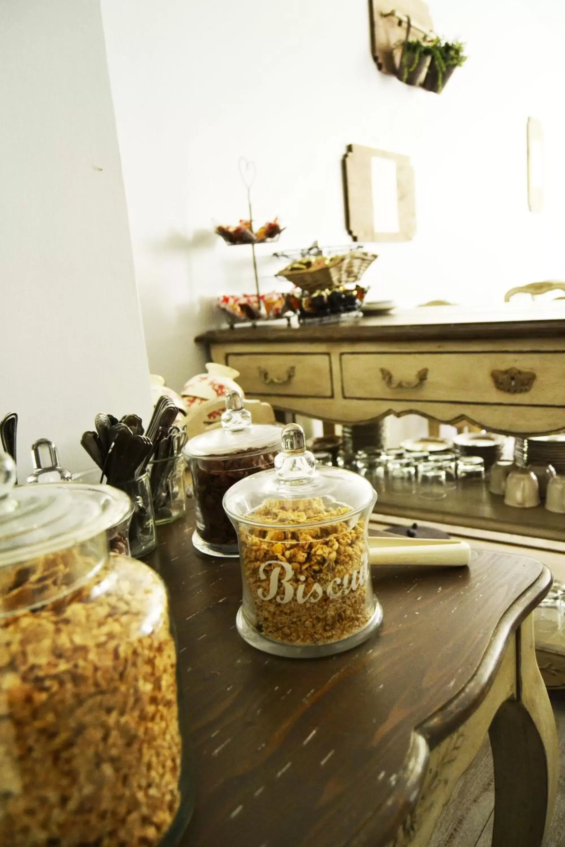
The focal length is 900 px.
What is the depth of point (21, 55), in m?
1.137
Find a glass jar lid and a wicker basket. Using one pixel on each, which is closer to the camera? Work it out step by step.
Glass jar lid: at (298, 488), depth: about 92.9 cm
Wicker basket: at (330, 273), depth: about 247.3 cm
Comparison: 92.9 < 247.3
Closer to the camera: glass jar lid
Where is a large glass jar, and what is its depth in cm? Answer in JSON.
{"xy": [303, 556], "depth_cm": 89.3}
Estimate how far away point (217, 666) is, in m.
0.894
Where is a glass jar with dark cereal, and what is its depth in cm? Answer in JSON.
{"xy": [225, 471], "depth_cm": 113.8}
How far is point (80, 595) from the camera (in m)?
0.692
